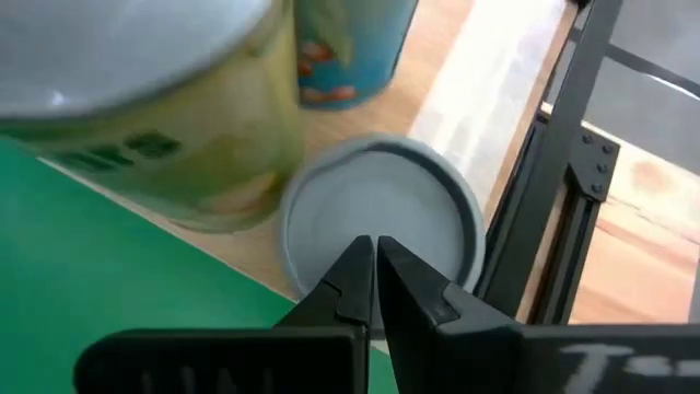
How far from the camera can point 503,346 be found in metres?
0.04

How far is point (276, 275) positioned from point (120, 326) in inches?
7.60

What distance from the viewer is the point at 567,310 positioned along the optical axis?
27.6 cm

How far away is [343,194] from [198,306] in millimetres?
191

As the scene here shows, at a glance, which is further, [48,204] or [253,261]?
[48,204]

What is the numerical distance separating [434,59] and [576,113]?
66mm

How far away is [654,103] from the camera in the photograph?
1.44 meters

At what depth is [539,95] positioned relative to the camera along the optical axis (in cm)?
17.3

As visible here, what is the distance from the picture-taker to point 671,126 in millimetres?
1418

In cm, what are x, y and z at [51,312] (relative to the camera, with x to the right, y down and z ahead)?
(-21.2, 8.4, 25.4)

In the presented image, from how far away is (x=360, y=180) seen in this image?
13.2 centimetres

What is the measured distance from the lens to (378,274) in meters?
0.10

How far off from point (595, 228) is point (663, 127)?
5.038 feet

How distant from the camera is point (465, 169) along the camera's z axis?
0.16 meters

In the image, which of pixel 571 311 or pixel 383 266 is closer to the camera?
pixel 383 266

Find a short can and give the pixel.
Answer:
(382, 213)

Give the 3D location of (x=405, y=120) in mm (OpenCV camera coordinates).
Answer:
(26, -33, 160)
